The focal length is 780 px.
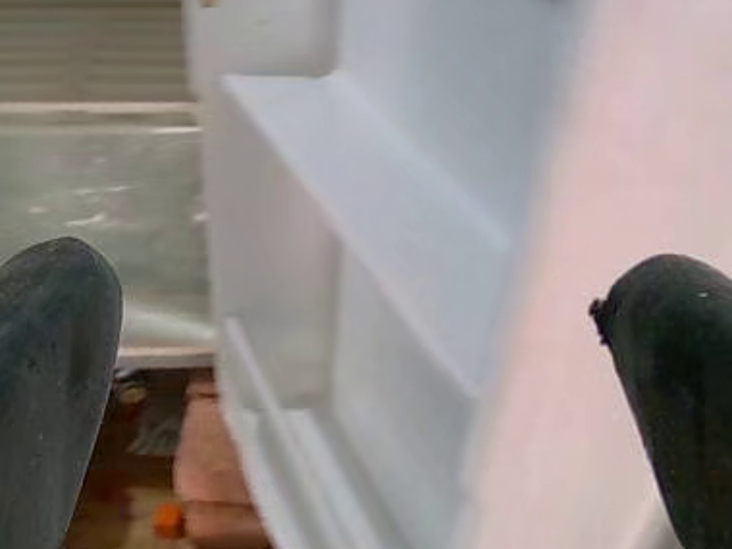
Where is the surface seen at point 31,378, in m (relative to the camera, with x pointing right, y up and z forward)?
(-0.031, -0.010, 0.071)

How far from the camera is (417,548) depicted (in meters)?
0.519

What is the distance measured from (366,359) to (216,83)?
0.224 metres

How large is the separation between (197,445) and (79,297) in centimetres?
75.2

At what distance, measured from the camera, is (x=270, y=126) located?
449 millimetres

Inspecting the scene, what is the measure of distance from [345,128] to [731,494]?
379 millimetres

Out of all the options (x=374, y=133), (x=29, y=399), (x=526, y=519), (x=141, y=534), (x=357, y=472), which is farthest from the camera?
(x=141, y=534)

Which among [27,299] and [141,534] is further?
[141,534]

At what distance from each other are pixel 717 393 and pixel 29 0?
96.0 cm

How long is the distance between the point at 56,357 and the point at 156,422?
980 mm

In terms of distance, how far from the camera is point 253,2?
18.05 inches

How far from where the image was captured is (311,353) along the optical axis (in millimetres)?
643

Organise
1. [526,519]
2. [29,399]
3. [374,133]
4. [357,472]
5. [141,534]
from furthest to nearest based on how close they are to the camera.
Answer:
1. [141,534]
2. [357,472]
3. [374,133]
4. [526,519]
5. [29,399]

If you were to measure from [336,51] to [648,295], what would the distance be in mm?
412

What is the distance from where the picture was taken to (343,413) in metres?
0.640

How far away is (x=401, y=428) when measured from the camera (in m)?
0.526

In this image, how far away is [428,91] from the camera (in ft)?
1.300

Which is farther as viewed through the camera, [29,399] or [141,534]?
[141,534]

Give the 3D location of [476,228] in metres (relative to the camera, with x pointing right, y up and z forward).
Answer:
(0.050, 0.022, 0.359)

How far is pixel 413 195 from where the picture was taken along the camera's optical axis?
0.387m

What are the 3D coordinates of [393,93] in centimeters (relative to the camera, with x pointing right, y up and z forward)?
(1.5, 10.1, 43.0)

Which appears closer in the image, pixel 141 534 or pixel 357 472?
pixel 357 472

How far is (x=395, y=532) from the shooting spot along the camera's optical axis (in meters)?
0.539
